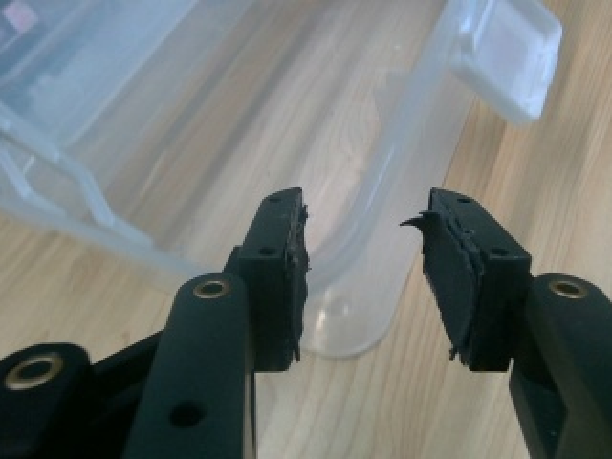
(1) Does point (159, 312) appear closer to the camera than point (431, 65) in this picture? True or false?
Solution: True
(2) Of point (498, 255) and point (404, 35), which sits deeper in the scene?
Solution: The farther one is point (404, 35).
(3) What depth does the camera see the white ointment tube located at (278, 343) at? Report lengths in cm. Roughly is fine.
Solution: The camera can't see the white ointment tube from here.
